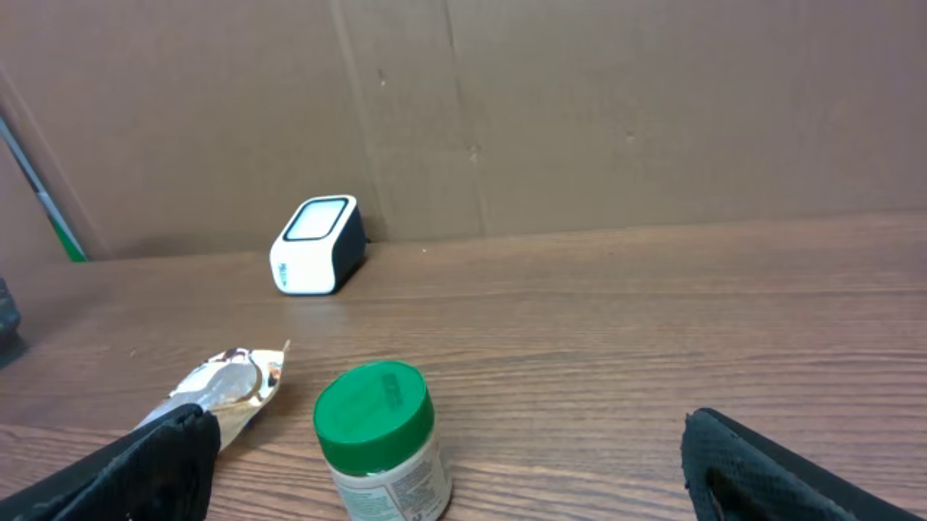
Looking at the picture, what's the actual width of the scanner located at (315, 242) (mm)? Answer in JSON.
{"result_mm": 123}
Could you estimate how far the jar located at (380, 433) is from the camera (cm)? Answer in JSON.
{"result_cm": 24.0}
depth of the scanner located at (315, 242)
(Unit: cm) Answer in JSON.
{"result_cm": 57.1}
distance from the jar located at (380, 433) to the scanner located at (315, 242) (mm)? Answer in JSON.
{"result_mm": 373}
